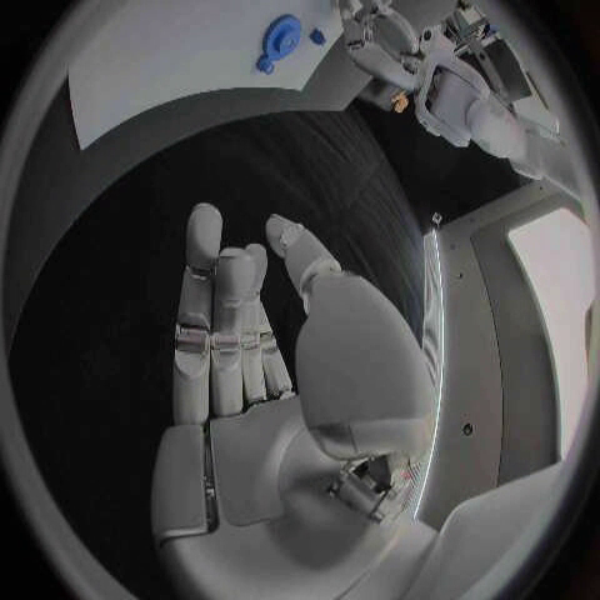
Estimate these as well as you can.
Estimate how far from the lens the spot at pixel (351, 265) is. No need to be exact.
I'd estimate 885 mm.
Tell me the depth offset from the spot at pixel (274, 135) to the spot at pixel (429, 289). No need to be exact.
Approximately 980 mm.
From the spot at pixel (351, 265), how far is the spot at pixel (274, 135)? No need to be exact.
roughly 716 mm
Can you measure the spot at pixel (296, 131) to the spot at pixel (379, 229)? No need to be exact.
843 mm
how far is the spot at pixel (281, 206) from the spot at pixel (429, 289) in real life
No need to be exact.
2049 mm or so.
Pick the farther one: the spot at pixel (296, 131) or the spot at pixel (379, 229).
Farther: the spot at pixel (379, 229)
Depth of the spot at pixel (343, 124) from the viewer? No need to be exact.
Close to 1323 mm.
